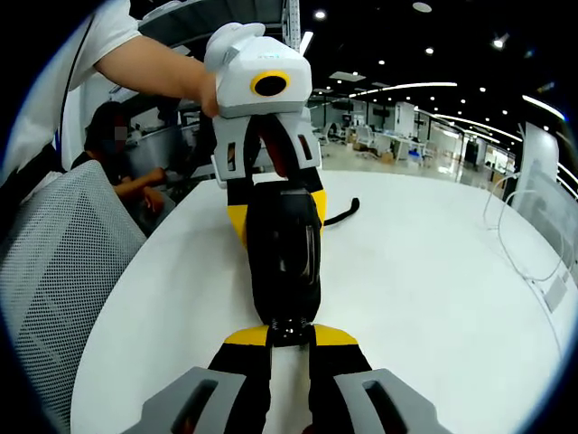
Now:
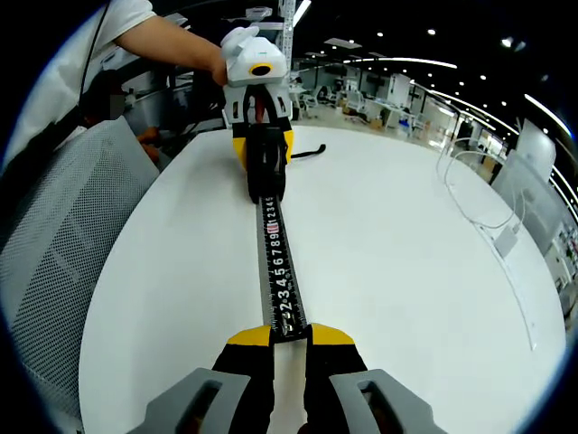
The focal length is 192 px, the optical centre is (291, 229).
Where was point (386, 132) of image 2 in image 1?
[397, 165]
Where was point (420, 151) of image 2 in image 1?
[452, 189]
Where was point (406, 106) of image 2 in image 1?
[414, 135]
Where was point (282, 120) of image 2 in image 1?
[307, 173]
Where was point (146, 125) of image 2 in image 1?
[153, 165]
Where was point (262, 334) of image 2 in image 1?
on the gripper
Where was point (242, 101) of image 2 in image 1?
[242, 143]
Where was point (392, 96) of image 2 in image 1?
[399, 126]
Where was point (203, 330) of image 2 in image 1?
out of view
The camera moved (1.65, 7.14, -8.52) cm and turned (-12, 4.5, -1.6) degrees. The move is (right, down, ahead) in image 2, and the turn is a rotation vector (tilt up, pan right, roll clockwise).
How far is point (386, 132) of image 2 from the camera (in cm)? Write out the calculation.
Same point in image 1: (397, 165)
Lens distortion: too large to triangulate
Depth by eye: about 341.1 cm
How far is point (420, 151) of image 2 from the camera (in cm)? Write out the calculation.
Same point in image 1: (452, 189)
Lens distortion: too large to triangulate
Depth by eye: about 50.7 cm
